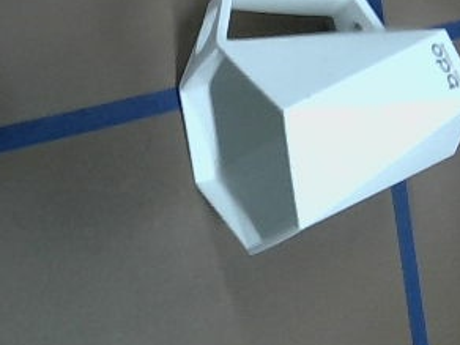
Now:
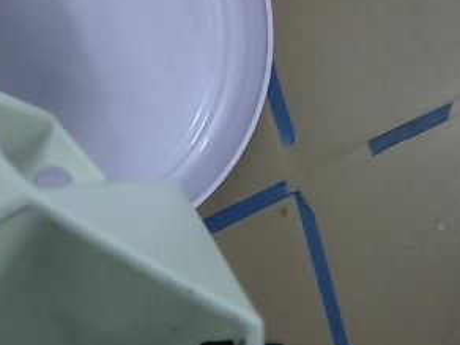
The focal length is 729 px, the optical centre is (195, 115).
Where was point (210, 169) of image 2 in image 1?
out of view
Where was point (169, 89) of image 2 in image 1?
out of view
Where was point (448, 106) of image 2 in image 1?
out of view
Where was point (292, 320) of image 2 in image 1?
out of view
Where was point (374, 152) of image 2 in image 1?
out of view
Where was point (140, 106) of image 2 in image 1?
out of view
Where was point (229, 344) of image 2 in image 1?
on the gripper
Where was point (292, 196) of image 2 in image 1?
out of view
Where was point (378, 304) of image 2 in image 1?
out of view
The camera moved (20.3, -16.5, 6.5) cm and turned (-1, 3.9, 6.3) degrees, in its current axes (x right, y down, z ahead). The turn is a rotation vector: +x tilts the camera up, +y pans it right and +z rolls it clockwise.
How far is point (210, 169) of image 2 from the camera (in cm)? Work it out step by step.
Match in image 1: out of view, so can't triangulate
Depth by eye ≈ 35.8 cm
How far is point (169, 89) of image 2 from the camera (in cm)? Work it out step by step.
Match in image 1: out of view, so can't triangulate
Depth by eye ≈ 36.1 cm
